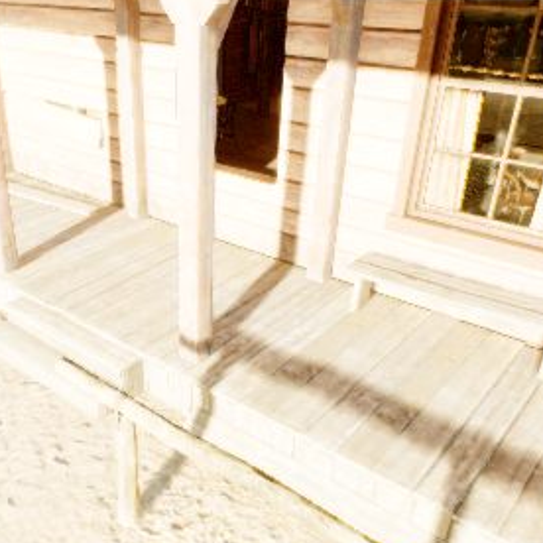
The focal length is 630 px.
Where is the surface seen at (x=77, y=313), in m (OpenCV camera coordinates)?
(-1.71, 0.38, 5.29)

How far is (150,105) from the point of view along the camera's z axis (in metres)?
6.73

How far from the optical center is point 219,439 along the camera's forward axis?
14.9ft

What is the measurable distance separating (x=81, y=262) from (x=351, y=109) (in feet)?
9.57

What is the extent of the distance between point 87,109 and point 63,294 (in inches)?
108

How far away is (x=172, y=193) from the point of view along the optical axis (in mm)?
7000

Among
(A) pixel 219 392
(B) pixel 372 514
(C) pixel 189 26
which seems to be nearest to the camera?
(C) pixel 189 26

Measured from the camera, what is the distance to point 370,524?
398 centimetres

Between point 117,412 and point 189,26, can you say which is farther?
point 189,26

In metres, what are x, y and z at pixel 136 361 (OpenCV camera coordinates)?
(-1.09, 0.72, 4.87)

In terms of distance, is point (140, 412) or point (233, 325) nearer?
point (140, 412)

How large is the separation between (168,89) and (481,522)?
16.0ft

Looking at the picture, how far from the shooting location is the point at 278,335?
17.1ft

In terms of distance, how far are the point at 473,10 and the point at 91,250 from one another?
3969 mm

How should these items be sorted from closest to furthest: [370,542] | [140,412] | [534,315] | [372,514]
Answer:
[370,542], [140,412], [372,514], [534,315]

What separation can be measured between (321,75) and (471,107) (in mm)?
1207

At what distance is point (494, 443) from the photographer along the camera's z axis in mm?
4246

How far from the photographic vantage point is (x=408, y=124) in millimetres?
5258

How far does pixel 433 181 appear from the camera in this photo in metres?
5.58

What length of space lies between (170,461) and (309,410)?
1.06 meters

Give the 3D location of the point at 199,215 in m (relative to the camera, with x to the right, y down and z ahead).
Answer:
(-0.50, -0.36, 4.19)

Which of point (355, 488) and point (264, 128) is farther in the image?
point (264, 128)

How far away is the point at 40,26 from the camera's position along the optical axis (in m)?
7.27
